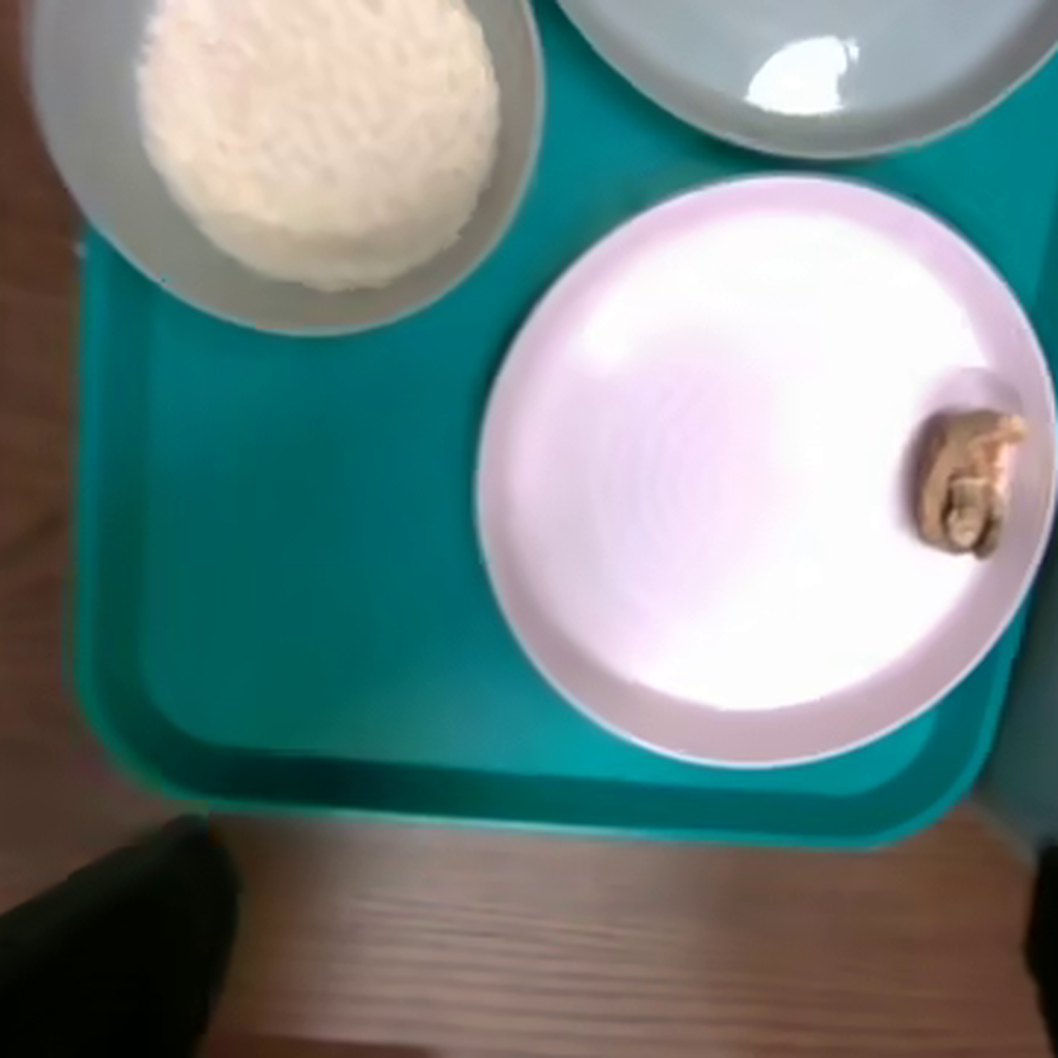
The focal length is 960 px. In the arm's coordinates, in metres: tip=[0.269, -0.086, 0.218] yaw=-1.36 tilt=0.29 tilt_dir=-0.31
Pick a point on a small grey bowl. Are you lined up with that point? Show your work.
Small grey bowl: at (216, 283)
Going straight down, the gripper lands at: (530, 503)
Offset right in the image: about -0.084 m
Offset up in the image: about 0.064 m
Image right, in the arm's axes = (cos(yaw), sin(yaw)) = (cos(-1.36), sin(-1.36)) = (0.209, -0.978)
Image up, in the arm's axes = (-sin(yaw), cos(yaw)) = (0.978, 0.209)
Move = offset right * image right + offset up * image up = -0.084 * (0.209, -0.978) + 0.064 * (0.978, 0.209) = (0.045, 0.096) m
Goal = tip + move = (0.269, -0.086) + (0.045, 0.096) = (0.314, 0.010) m
Distance to move = sqrt(0.045^2 + 0.096^2) = 0.106 m
Lined up (within 0.02 m)? 0.106 >= 0.02, so no
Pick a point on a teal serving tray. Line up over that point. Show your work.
Teal serving tray: at (310, 680)
Going straight down, the gripper lands at: (530, 503)
Offset right in the image: about -0.072 m
Offset up in the image: about -0.060 m
Image right, in the arm's axes = (cos(yaw), sin(yaw)) = (cos(-1.36), sin(-1.36)) = (0.209, -0.978)
Image up, in the arm's axes = (-sin(yaw), cos(yaw)) = (0.978, 0.209)
Move = offset right * image right + offset up * image up = -0.072 * (0.209, -0.978) + (-0.060) * (0.978, 0.209) = (-0.074, 0.058) m
Goal = tip + move = (0.269, -0.086) + (-0.074, 0.058) = (0.195, -0.028) m
Distance to move = sqrt((-0.074)^2 + 0.058^2) = 0.094 m
Already lined up (within 0.02 m)? 0.094 >= 0.02, so no
